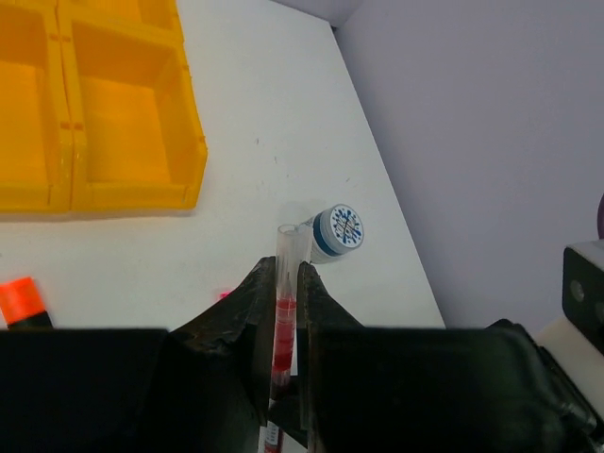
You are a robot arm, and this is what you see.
Looking down the gripper's axis, the fingertips are behind the orange-capped highlighter at [22, 306] by 5.5 centimeters.
Aligning the TCP with the orange-capped highlighter at [22, 306] requires a shift to the left.
